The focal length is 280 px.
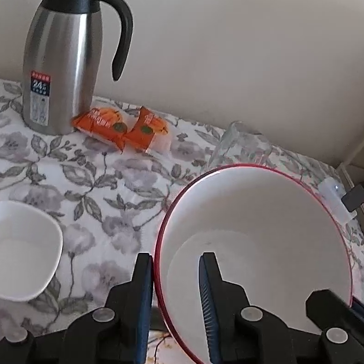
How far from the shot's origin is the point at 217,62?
21.21 inches

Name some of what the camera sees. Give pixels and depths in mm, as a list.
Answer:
- black handle (124, 29): 343 mm
- small square white bowl (12, 250): 297 mm

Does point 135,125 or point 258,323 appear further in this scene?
point 135,125

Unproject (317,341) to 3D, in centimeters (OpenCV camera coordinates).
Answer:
(4.1, 4.7, 6.8)

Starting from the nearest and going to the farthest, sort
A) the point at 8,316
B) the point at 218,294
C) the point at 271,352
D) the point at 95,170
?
the point at 271,352
the point at 218,294
the point at 8,316
the point at 95,170

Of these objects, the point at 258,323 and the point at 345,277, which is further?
the point at 345,277

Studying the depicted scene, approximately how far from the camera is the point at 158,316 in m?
0.264

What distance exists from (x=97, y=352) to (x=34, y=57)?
41.2 cm

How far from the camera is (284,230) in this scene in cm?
16.9

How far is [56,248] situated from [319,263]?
0.812ft

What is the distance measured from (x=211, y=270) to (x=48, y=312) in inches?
10.30

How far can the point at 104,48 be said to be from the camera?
1.613ft

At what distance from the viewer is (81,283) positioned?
1.023 ft

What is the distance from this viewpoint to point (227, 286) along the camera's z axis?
0.095 metres

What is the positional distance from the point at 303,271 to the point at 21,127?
46.9 cm

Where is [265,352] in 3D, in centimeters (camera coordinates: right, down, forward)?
(2.2, 4.4, 6.1)

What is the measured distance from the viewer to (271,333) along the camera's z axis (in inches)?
2.69

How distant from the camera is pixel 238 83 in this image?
0.576 metres
